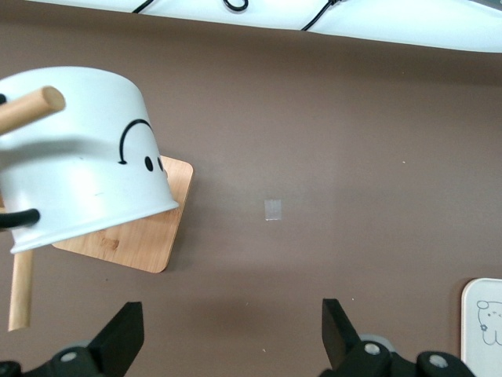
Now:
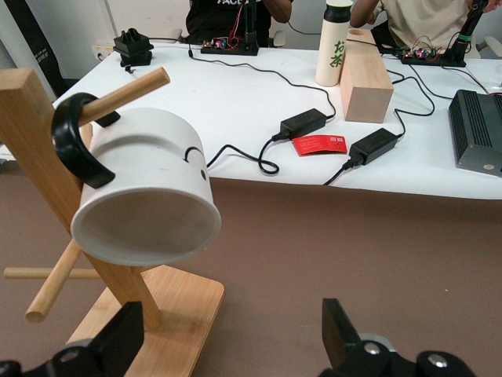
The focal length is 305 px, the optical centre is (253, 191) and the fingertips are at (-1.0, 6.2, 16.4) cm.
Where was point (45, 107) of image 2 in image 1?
out of view
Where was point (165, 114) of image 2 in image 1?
[77, 78]
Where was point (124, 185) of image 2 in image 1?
[58, 232]
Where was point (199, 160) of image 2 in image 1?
[141, 140]
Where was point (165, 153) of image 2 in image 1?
[92, 165]
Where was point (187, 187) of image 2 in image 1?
[134, 207]
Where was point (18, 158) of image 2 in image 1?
out of view
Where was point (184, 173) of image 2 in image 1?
[125, 187]
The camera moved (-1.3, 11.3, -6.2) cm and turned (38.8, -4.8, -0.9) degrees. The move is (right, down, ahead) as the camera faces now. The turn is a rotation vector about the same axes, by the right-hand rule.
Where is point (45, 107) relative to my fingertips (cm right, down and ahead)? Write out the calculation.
Same point in image 1: out of view, so can't triangulate
Estimated depth ≈ 17.7 cm
Right of the camera ≈ -12.3 cm
Down from the camera ≈ -5.0 cm
Offset = (right, down, depth) − fingertips = (-12.3, -5.0, 17.7) − (-1.0, 6.2, 16.4) = (-11.3, -11.2, 1.3) cm
Would the fingertips close on that exact spot? no
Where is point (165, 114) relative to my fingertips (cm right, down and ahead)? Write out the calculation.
Same point in image 1: (77, 78)
Lens distortion: small
With the camera's turn undone = (77, 78) rotated by (-38.8, 4.8, 0.9) degrees = (112, 291)
Parallax in y = 291 − 114 = 177 px
Pixels from centre = 291 − 191 = 100 px
Depth = (focal length × move down − pixels from centre × move ahead) / parallax = (305 × 11.3 − 100 × (-6.2)) / 177 = (3446.5 − (-620)) / 177 = 4066.5 / 177 = 23.0 cm
Right of the camera = (x − centre x) × depth / focal length = (165 − 253) × 23.0 / 305 = -6.6 cm
Down from the camera = (y − centre y) × depth / focal length = (114 − 191) × 23.0 / 305 = -5.8 cm
Offset = (right, down, depth) − fingertips = (-6.6, -5.8, 23.0) − (-1.0, 6.2, 16.4) = (-5.6, -12.0, 6.6) cm
Would the fingertips close on that exact spot? no
